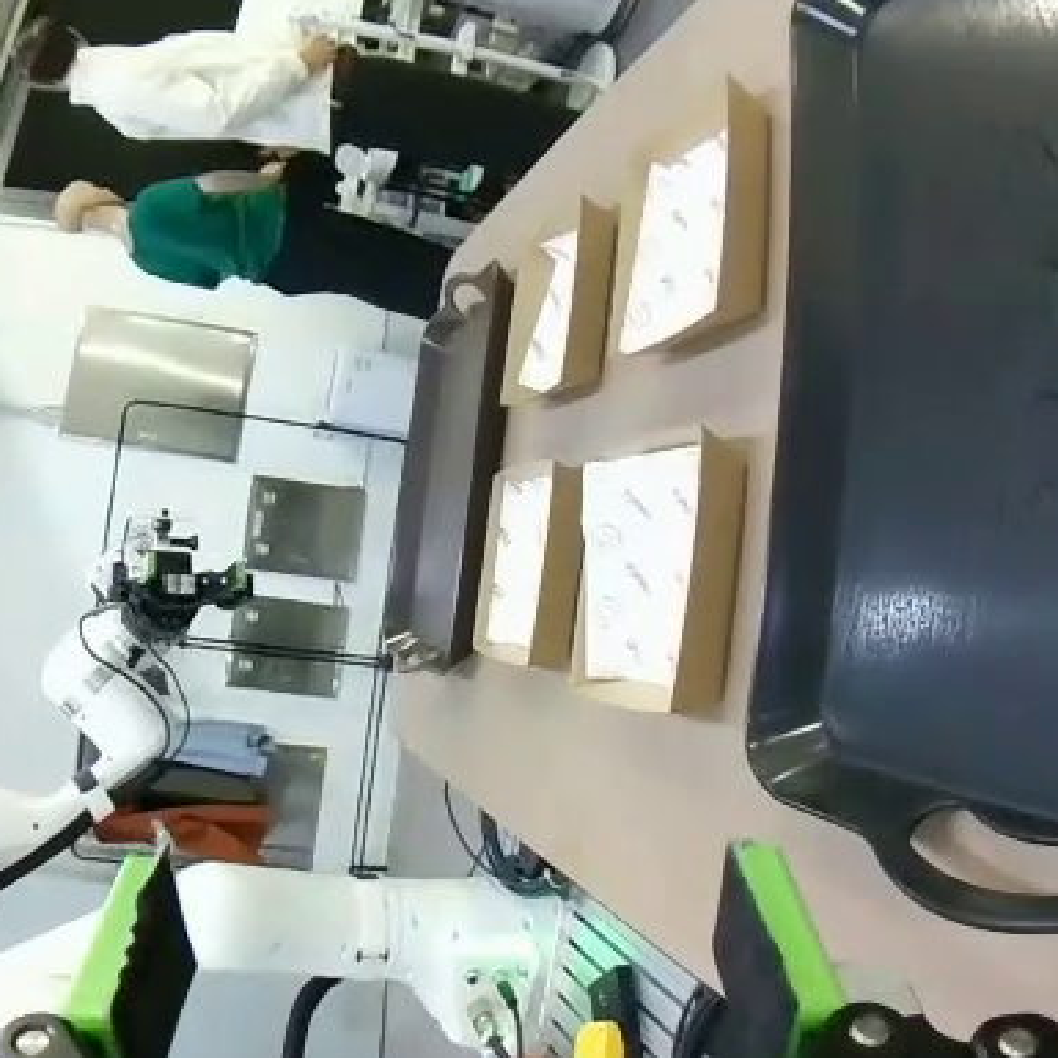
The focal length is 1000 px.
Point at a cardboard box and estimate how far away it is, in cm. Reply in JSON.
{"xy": [529, 581], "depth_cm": 73.1}
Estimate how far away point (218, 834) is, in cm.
401.6
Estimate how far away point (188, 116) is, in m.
2.122
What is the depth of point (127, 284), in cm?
404.7
